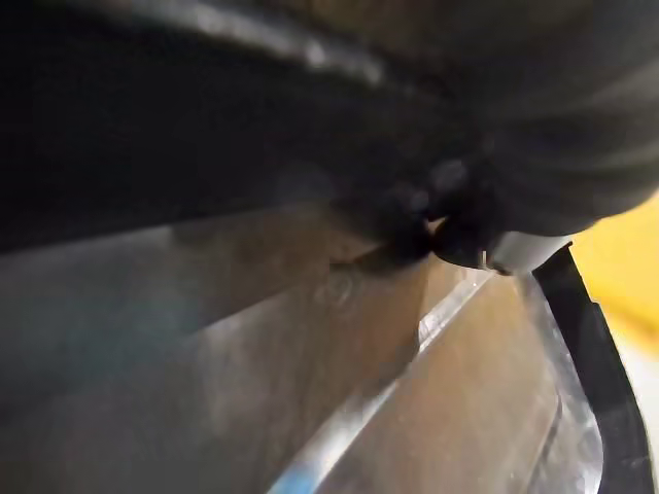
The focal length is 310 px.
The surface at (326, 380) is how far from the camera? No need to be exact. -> 6 centimeters
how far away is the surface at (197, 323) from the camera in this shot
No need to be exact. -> 5 centimeters
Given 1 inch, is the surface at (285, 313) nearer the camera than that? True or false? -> False
